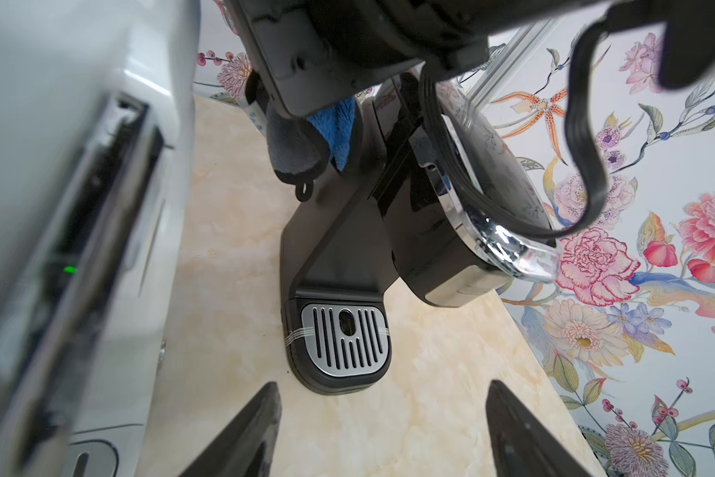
Prompt: How far ahead along the tool axis is the silver slotted grille from the TCP? (Unit: centimeters) No need to be exact. Say it as you would aloud.
Response: fourteen centimetres

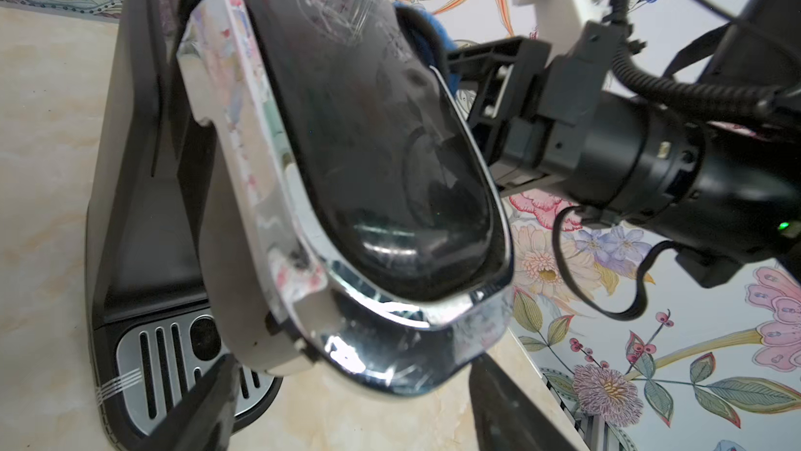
Prompt: How far ahead along the tool axis is the drip tray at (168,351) from the TCP? (Unit: centimeters) No need to be exact. Say it as you would aloud.
Response: eight centimetres

